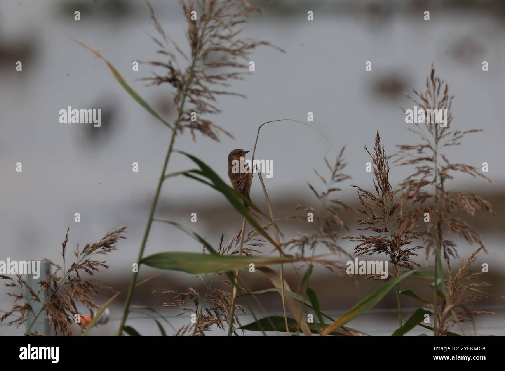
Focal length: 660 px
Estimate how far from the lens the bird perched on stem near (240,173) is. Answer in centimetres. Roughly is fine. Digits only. 145
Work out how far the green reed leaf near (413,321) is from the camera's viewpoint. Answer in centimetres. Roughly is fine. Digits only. 122
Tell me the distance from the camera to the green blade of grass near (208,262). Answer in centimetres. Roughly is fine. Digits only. 106
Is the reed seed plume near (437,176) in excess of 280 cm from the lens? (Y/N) N
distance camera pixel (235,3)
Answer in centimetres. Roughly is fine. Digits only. 113
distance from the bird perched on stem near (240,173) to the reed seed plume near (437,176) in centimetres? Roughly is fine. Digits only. 44
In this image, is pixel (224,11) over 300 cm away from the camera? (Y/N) N
